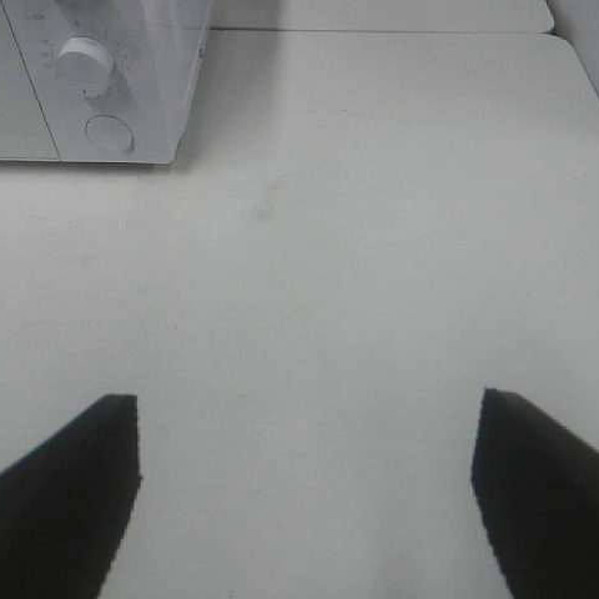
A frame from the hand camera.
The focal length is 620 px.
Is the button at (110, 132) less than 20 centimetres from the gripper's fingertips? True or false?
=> false
